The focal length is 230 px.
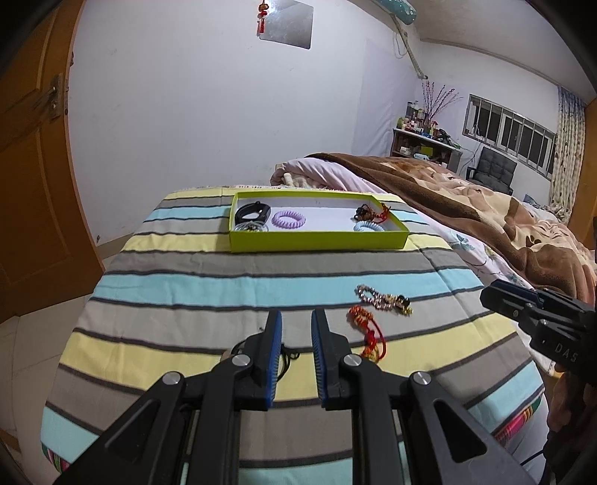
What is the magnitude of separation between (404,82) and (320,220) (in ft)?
8.39

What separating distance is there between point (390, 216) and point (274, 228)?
0.697 ft

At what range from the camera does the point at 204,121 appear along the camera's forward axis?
1.04m

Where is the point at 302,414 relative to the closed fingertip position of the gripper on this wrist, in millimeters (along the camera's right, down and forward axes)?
(6, 88, 18)

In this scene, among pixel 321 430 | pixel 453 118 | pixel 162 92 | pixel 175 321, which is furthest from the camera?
pixel 453 118

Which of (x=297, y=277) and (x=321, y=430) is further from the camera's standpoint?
(x=297, y=277)

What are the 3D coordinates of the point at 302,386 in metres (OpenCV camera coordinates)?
(0.006, 0.108, 0.169)

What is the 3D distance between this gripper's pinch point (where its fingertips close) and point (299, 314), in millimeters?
107

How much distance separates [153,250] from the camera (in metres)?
0.29

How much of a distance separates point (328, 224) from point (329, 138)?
5.016 feet

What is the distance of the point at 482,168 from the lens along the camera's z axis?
5.484 feet

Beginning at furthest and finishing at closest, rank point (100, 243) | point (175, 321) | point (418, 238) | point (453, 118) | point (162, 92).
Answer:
point (453, 118), point (100, 243), point (162, 92), point (418, 238), point (175, 321)

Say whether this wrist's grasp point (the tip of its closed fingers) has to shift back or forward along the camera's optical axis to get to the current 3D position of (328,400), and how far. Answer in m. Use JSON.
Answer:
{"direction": "back", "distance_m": 0.066}

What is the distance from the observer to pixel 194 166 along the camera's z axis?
3.791ft

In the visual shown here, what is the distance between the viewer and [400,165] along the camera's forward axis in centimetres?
96.6

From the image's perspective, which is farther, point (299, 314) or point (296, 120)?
point (296, 120)

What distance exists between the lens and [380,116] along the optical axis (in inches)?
72.15

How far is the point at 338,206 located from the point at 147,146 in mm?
1088

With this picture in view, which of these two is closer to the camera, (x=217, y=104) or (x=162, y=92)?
(x=162, y=92)

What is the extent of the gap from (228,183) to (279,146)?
425 mm

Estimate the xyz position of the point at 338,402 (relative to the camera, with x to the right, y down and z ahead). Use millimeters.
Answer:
(15, 49, 65)

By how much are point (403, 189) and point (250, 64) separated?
1.12 metres

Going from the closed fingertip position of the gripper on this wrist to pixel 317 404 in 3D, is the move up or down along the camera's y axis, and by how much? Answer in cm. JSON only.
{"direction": "down", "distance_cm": 8.4}

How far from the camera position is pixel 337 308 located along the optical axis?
0.24 metres

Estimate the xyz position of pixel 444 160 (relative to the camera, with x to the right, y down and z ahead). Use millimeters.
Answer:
(1582, -1013, 1891)

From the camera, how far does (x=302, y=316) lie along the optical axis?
233mm

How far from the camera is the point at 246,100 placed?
3.605 feet
